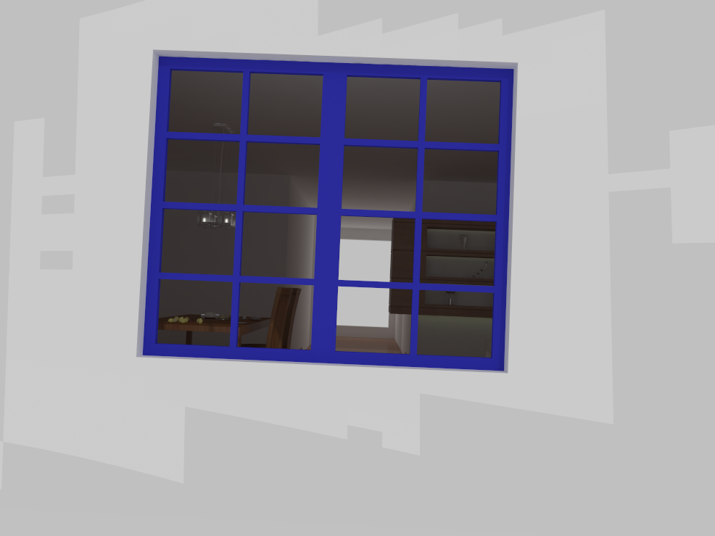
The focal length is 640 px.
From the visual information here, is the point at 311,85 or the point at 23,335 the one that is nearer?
the point at 23,335

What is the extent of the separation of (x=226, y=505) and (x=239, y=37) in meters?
2.15

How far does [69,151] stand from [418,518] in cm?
233

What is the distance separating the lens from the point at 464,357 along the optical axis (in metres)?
3.01

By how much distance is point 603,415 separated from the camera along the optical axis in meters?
2.91

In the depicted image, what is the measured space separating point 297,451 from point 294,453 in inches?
0.6

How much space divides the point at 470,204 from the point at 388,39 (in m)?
5.34

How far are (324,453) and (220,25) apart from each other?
204 cm

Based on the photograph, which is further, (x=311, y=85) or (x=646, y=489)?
(x=311, y=85)

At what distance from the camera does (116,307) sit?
2.96m

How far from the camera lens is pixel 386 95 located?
4715 millimetres

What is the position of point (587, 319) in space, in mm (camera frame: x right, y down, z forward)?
(1047, 234, 2922)

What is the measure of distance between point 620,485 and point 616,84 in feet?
5.99

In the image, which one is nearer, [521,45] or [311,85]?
[521,45]

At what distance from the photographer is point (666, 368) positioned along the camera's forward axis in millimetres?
2909

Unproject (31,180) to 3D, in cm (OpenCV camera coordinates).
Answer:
(-151, -41, 299)

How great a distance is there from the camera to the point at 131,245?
117 inches

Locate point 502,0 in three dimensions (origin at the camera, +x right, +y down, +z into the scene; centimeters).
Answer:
(67, -124, 298)

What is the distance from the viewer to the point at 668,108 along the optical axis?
2953 millimetres

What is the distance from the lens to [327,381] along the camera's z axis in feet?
9.62

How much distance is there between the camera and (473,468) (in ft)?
9.54
